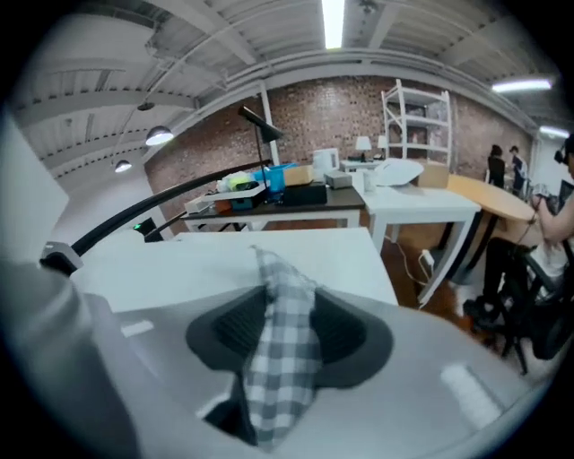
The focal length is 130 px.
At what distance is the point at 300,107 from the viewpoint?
79.64 inches

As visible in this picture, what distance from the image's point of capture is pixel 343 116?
1.94 m

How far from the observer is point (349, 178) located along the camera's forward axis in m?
0.71

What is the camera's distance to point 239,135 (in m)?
2.54

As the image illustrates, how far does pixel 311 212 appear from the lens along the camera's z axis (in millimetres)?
598

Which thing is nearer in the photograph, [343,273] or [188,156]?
[343,273]

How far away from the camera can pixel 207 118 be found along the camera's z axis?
2440 millimetres

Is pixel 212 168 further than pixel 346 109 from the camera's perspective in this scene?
Yes

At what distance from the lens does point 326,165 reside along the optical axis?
101.0cm

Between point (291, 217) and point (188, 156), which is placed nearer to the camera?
point (291, 217)

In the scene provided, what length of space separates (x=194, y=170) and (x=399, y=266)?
4.72 m

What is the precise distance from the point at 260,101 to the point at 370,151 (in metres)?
2.33

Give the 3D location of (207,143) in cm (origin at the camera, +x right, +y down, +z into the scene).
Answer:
(-200.5, -197.4, 275.9)

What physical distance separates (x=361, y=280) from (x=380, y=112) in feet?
9.70

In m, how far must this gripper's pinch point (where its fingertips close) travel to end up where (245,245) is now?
0.30

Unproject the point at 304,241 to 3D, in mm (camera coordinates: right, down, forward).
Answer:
(42, 48, 358)

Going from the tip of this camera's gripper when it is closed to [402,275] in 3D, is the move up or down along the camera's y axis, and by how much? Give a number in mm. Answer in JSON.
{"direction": "down", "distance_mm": 408}

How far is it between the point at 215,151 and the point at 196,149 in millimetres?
677

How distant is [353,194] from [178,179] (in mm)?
5017

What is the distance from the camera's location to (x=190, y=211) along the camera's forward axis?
871 mm

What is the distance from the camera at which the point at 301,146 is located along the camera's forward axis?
7.832ft

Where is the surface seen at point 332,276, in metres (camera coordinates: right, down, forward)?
(0.083, 0.101, 0.241)

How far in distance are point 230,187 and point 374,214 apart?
74.5cm

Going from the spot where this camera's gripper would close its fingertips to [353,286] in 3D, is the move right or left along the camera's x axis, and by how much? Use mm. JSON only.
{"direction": "right", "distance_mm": 121}

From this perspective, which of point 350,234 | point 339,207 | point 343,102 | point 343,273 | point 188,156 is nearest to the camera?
point 343,273

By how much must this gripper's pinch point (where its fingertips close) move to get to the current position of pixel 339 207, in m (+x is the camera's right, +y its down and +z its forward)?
(0.221, -0.122, 0.445)

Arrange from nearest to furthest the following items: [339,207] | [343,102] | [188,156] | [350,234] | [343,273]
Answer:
[343,273] < [350,234] < [339,207] < [343,102] < [188,156]
